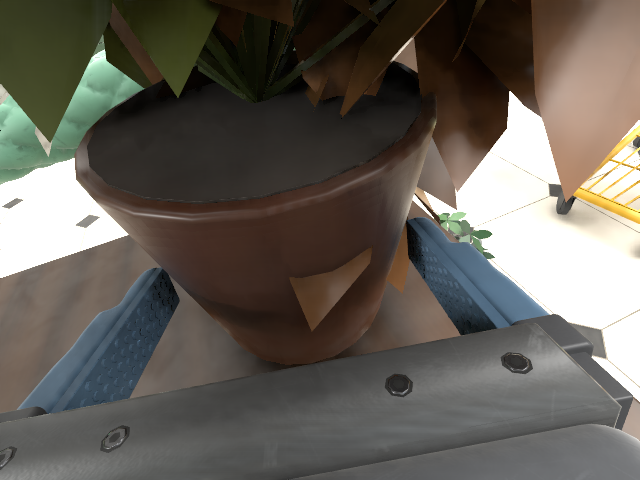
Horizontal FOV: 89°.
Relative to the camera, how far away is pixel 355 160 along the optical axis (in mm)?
95

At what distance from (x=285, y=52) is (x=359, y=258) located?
8.6 centimetres

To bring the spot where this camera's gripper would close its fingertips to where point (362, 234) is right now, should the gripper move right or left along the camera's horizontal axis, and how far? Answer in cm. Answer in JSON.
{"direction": "right", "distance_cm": 2.9}

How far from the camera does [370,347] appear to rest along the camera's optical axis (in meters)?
0.209

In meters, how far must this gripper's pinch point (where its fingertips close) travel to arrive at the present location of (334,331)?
0.042

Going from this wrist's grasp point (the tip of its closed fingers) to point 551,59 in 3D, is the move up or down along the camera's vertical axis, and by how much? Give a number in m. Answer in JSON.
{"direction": "up", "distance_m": 0.057}

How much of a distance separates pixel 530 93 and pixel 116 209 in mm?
145

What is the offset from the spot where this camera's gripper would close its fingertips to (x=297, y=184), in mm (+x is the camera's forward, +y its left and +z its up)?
(-62, -8, 25)

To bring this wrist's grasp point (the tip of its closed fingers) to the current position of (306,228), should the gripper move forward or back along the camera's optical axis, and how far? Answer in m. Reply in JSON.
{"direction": "back", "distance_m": 0.058}

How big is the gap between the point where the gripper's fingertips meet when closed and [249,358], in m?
0.099

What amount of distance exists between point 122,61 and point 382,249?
7.87 inches

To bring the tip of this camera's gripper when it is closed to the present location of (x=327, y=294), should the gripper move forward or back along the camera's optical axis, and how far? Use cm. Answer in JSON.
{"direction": "back", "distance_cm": 3.9}

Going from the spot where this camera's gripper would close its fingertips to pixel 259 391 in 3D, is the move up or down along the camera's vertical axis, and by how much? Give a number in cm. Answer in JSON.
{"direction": "down", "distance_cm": 1.8}

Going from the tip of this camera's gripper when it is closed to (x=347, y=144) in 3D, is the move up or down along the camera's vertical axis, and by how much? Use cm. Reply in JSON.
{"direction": "up", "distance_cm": 4.0}

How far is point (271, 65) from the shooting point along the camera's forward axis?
0.120 metres

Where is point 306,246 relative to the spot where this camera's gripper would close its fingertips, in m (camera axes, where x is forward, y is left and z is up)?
(-0.051, -0.010, 0.008)

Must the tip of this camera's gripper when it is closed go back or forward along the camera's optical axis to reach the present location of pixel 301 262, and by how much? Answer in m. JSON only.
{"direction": "back", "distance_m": 0.045}

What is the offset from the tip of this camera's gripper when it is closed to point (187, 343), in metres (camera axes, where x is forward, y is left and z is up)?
(0.079, 0.080, -0.064)

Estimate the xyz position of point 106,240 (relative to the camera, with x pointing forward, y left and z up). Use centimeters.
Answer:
(184.6, 121.6, -0.3)

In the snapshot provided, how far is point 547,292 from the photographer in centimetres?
120.6
